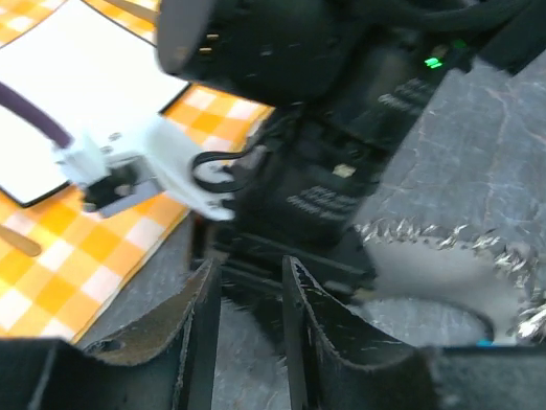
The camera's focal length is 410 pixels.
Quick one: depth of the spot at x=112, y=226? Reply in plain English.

Approximately 13.0 in.

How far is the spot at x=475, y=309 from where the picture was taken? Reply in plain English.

12.0 in from the camera.

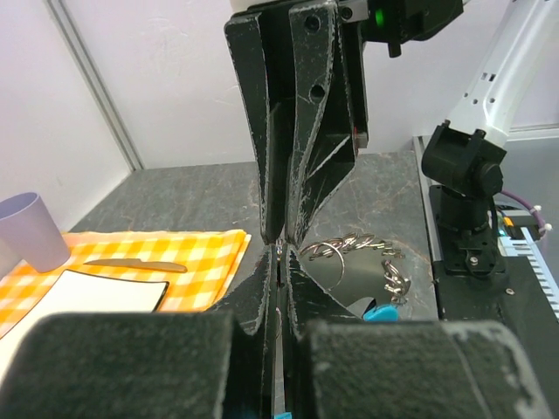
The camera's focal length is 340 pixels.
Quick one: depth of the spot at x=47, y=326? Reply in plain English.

Approximately 1.3 in.

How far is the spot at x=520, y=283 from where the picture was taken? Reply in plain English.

15.8 in from the camera.

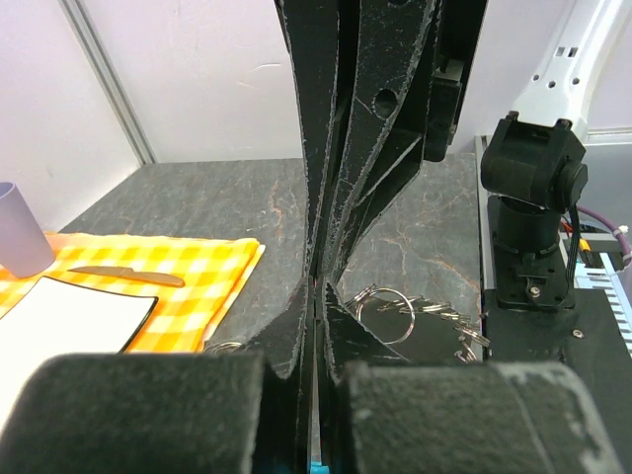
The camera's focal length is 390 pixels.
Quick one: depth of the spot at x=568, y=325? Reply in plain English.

Approximately 14.0 in.

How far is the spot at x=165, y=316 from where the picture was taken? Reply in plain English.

18.0 in from the camera.

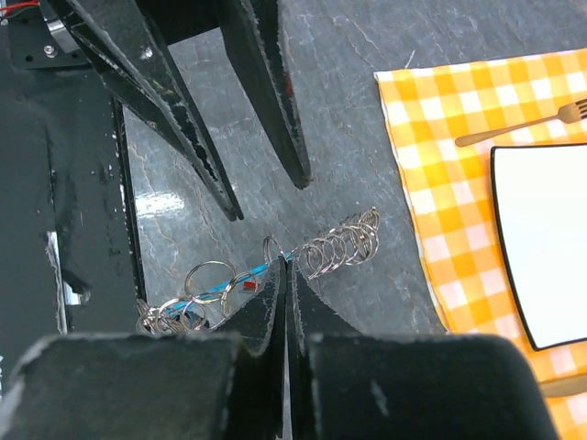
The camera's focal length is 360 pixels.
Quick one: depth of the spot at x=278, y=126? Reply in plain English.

Approximately 4.4 in.

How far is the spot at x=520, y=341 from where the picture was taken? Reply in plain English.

14.6 in from the camera.

